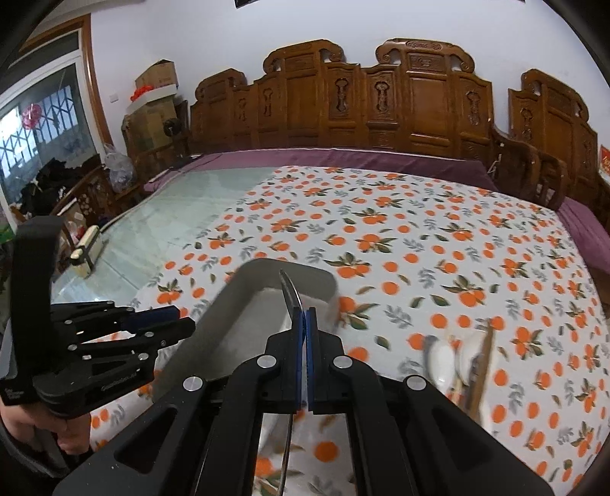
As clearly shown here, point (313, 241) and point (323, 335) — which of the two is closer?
point (323, 335)

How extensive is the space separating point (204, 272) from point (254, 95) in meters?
1.412

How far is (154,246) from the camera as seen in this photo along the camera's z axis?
47.0 centimetres

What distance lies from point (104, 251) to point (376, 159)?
3.624 feet

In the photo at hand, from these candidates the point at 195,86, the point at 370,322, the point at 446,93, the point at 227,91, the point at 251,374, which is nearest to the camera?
the point at 251,374

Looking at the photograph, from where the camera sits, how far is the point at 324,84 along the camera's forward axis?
3.432ft

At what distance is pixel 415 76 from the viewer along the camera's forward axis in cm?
81.2

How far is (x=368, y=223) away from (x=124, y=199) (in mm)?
1829

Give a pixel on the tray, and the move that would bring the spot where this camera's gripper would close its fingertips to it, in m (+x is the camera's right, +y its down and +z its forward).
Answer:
(229,317), offset (-0.091, 0.036, 0.139)

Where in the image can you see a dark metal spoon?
(291,294)

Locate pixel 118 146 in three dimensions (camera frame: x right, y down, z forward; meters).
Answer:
(-1.652, -0.993, 1.432)

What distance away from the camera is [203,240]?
1.425ft

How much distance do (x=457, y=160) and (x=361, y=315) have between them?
1.070 m

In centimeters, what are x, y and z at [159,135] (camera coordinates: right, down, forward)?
(-115.2, -97.7, 143.2)

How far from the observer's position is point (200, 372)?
227 millimetres

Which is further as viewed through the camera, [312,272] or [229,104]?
[229,104]

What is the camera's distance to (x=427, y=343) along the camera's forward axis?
0.219 meters

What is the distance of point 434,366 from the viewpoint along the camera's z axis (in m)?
0.187

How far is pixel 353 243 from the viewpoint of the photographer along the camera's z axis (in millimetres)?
365
